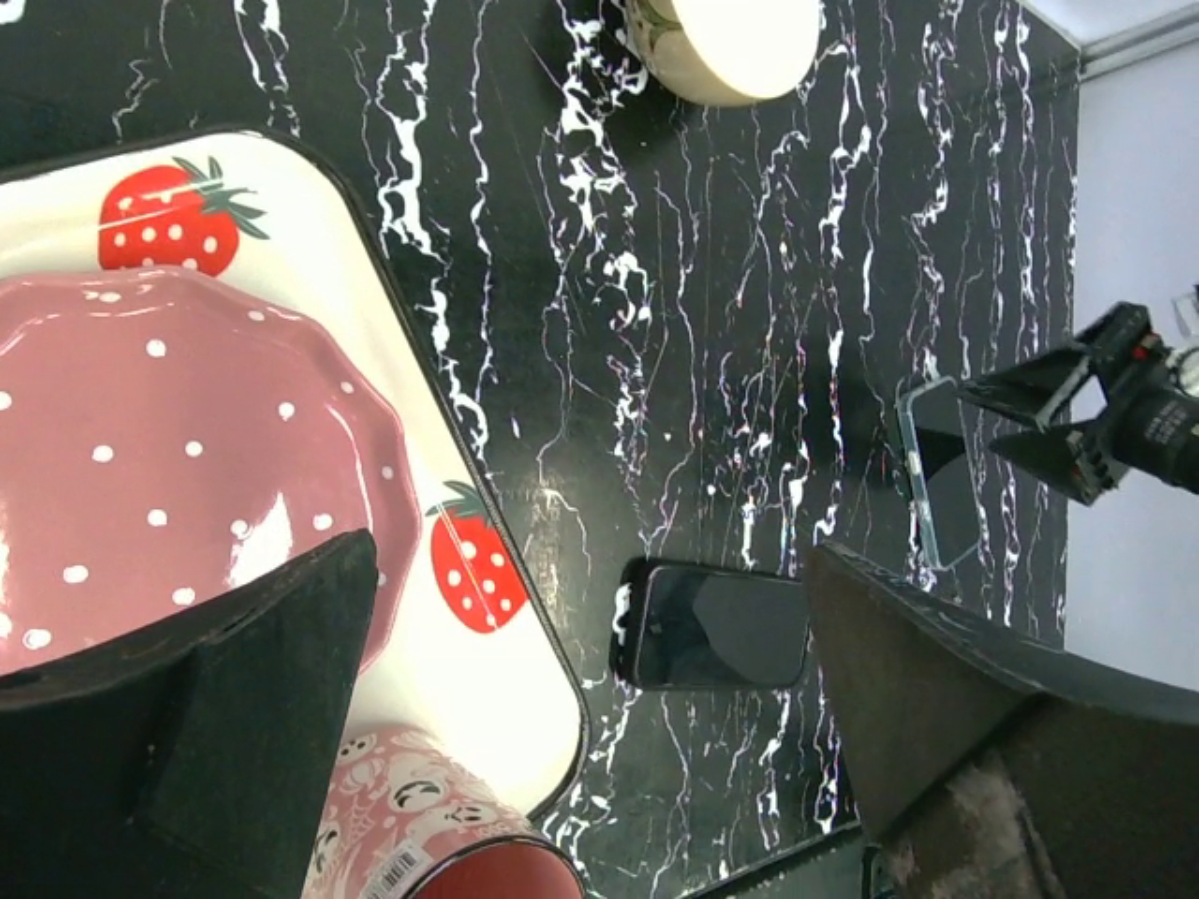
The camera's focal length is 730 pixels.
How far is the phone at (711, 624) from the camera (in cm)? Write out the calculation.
Physical size ≈ 7.4 cm
Edge pixels: (711, 568), (711, 688)
Size in the image = 688 − 568 = 120 px
Distance = focal length × physical size / size in the image = 730 × 7.4 / 120 = 45.0 cm
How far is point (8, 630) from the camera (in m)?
0.251
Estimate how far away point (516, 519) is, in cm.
38.2
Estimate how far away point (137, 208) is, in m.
0.275
